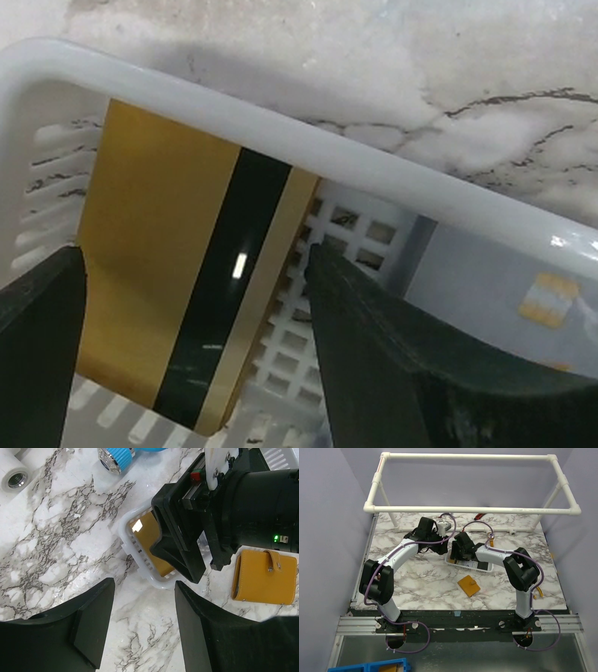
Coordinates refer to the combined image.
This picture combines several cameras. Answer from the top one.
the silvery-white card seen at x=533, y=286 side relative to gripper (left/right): right
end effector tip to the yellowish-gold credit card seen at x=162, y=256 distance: 0.9 cm
